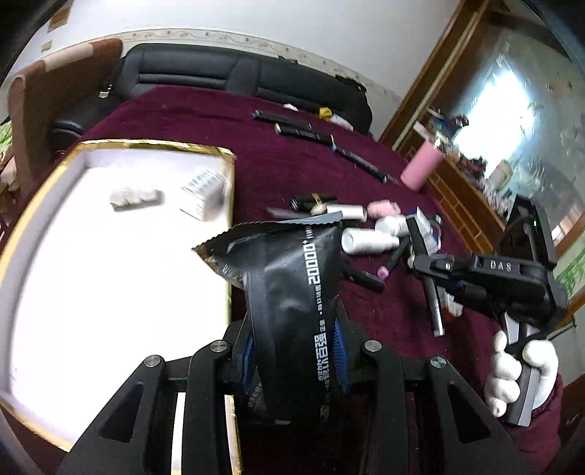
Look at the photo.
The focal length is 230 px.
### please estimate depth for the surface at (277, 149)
approx. 38.2 cm

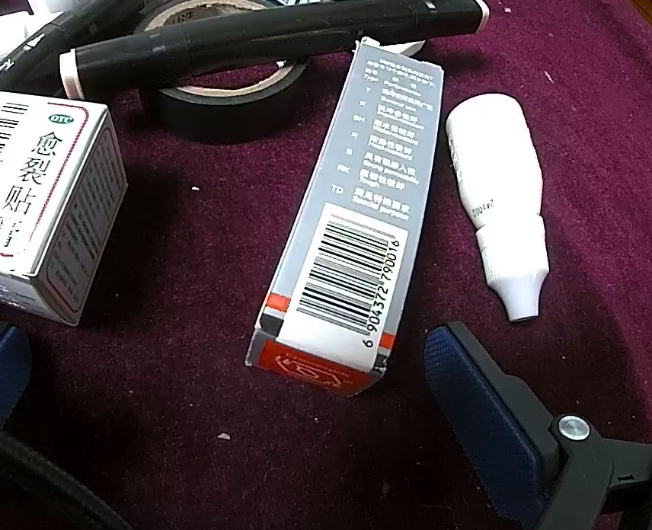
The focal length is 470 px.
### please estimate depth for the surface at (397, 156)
approx. 11.0 cm

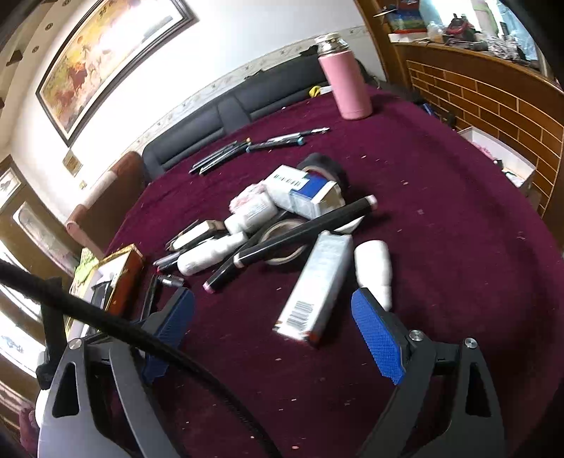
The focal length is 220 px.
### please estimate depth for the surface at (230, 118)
approx. 129.7 cm

